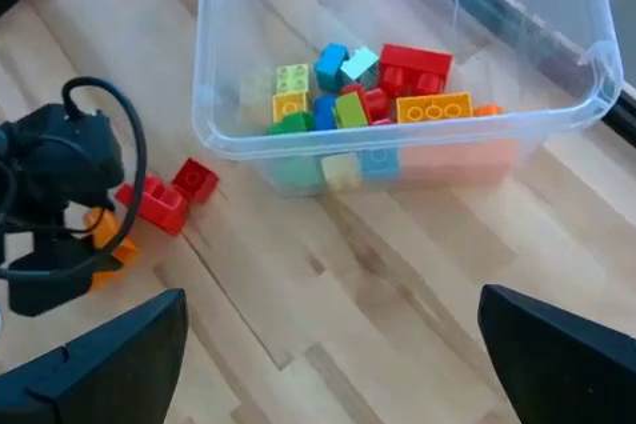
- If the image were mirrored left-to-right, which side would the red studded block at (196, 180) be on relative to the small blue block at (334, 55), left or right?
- Right.
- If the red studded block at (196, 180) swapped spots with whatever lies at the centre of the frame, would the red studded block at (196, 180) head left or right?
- Right.
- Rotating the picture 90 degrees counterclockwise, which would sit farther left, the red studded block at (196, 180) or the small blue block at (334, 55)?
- The small blue block.
